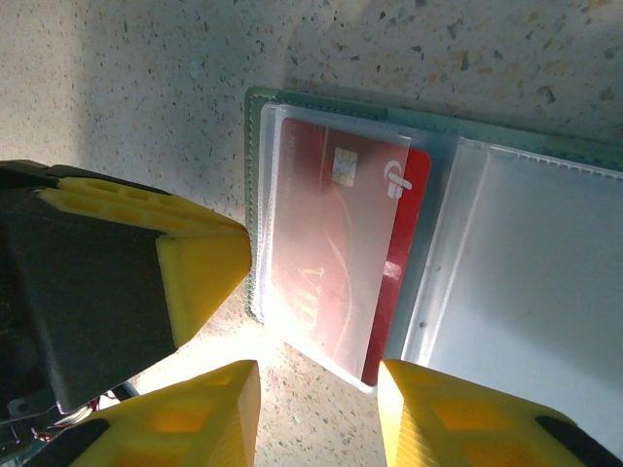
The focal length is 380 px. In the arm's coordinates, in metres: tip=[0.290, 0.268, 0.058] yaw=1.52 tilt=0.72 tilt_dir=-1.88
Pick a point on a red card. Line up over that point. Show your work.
Red card: at (347, 203)
Going straight down, the gripper lands at: (397, 318)
Gap right in the image ≈ -0.019 m
Gap up in the image ≈ 0.035 m
Image right, in the arm's axes = (cos(yaw), sin(yaw)) = (cos(1.52), sin(1.52)) = (0.051, 0.999)
Image up, in the arm's axes = (-sin(yaw), cos(yaw)) = (-0.999, 0.051)
Move = gap right × image right + gap up × image up = -0.019 × (0.051, 0.999) + 0.035 × (-0.999, 0.051) = (-0.036, -0.017) m
New position = tip + move = (0.290, 0.268) + (-0.036, -0.017) = (0.254, 0.251) m
Length of the move = √((-0.036)² + (-0.017)²) = 0.040 m
Lined up to begin with (within 0.02 m)? 0.040 ≥ 0.02, so no
